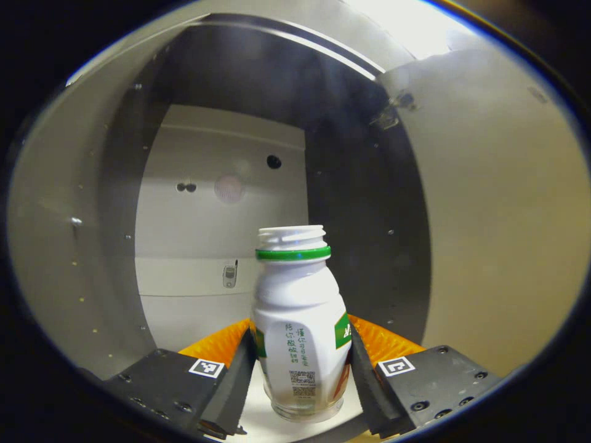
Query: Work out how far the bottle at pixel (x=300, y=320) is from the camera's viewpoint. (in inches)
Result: Around 3.1 inches.
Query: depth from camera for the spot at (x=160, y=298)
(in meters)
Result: Around 0.273 meters.
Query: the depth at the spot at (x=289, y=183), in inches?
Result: Around 17.6 inches.
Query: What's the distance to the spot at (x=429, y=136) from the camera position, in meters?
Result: Around 0.204 meters.
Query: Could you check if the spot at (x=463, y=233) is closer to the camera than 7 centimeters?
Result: No.
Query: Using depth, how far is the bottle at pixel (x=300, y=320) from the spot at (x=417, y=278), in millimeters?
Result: Around 218 millimeters.
